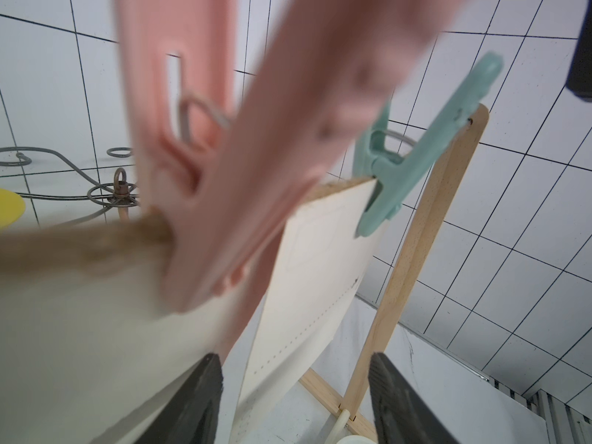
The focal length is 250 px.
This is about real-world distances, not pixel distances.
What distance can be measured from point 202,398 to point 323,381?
0.44m

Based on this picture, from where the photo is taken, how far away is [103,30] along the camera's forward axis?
1.040ft

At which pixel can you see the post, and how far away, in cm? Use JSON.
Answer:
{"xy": [422, 249], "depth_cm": 27.0}

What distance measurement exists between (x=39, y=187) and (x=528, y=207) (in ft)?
2.58

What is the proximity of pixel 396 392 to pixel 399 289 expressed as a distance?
0.24 m

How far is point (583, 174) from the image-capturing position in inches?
16.56

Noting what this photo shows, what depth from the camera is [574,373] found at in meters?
0.49

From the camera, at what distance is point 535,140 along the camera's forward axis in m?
0.44

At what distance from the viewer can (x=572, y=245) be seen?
45.1 centimetres

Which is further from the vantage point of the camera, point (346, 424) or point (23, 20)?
point (346, 424)

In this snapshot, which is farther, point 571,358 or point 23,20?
point 571,358

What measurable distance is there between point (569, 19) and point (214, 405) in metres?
0.64

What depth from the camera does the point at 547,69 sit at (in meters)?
0.42

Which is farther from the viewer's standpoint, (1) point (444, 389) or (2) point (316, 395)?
(1) point (444, 389)

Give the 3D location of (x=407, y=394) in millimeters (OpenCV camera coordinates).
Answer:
(32, 47, 73)

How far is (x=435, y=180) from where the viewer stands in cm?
24.8

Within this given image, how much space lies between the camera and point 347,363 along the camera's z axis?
502 millimetres

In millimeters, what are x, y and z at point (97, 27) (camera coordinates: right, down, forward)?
(-253, -232, 312)

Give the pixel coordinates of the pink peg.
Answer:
(231, 173)
